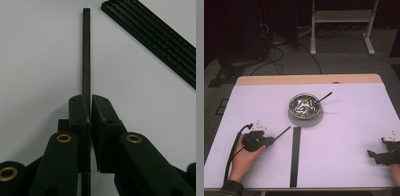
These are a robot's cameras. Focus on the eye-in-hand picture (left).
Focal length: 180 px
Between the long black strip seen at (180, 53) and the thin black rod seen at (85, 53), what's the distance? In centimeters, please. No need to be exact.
8
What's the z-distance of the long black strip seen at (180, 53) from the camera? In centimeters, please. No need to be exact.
15
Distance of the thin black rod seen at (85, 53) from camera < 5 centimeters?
No.
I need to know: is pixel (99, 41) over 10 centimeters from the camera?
Yes.
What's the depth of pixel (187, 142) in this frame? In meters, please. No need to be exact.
0.13
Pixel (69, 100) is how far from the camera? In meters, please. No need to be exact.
0.11
